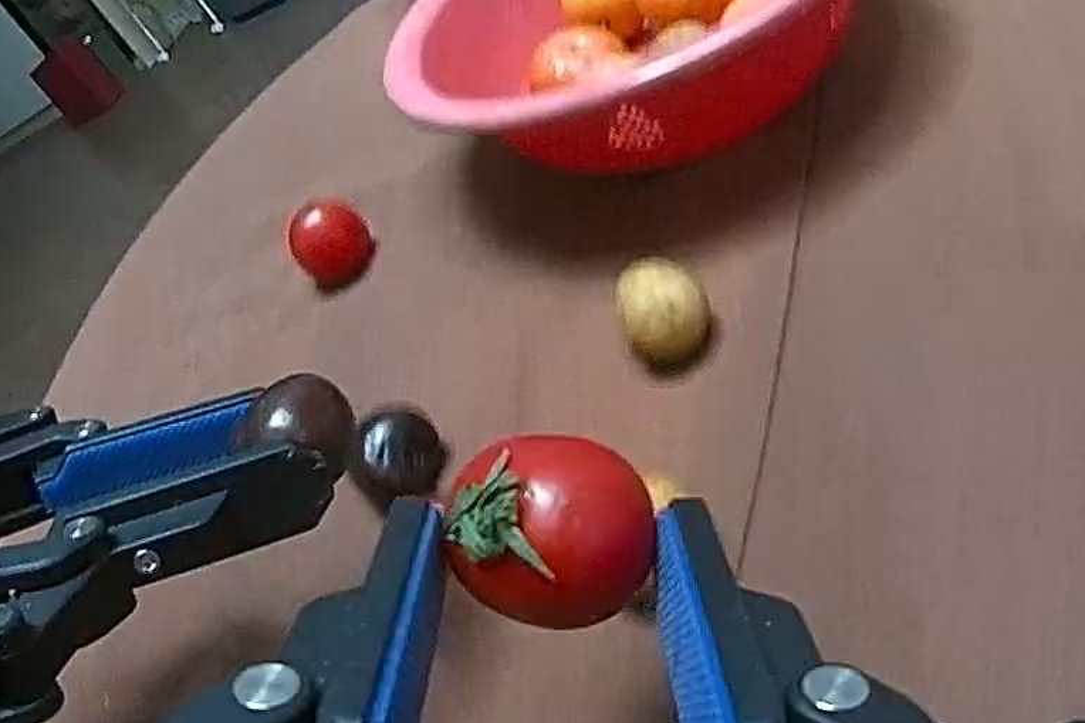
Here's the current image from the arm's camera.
If the dark fruit located at [301, 411] and the small yellow fruit located at [665, 308] exchange spots in this image, where does the small yellow fruit located at [665, 308] sit relative to the dark fruit located at [301, 411], right or left?
left
Advising a photographer using on-camera flash on two matching objects: which risks being overexposed, the red tomato located at [546, 513] or the small yellow fruit located at [665, 308]?
the red tomato
Would a hand coming straight in from the left edge of the frame pass the dark fruit located at [301, 411]'s horizontal position before reaching the red tomato located at [546, 513]'s?
yes
Assuming the red tomato located at [546, 513] and the dark fruit located at [301, 411] were identical in real size, which would cover more pixels, the dark fruit located at [301, 411] or the red tomato located at [546, 513]?
the red tomato
